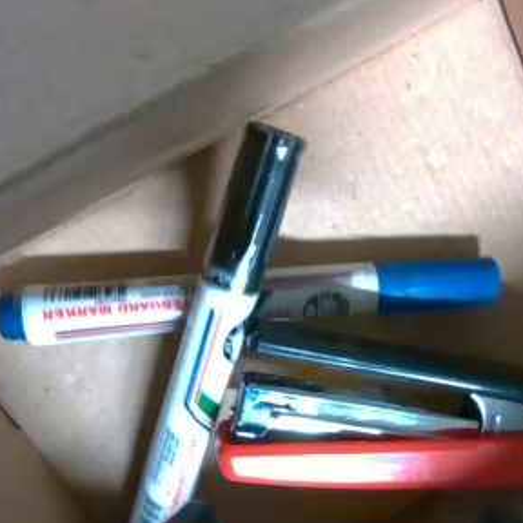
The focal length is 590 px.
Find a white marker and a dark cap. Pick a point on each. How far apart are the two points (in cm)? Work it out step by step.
White marker: at (226, 298), depth: about 13.1 cm
Dark cap: at (256, 184), depth: about 12.7 cm
Offset in the image plane: about 2.5 cm
Depth offset = 13.1 - 12.7 = 0.4 cm
Straight-line distance = sqrt(offset in the image plane^2 + depth offset^2) = sqrt(2.5^2 + 0.4^2) = 2.5 cm
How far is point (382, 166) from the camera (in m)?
0.177
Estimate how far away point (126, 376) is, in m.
0.176
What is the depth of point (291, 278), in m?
0.158
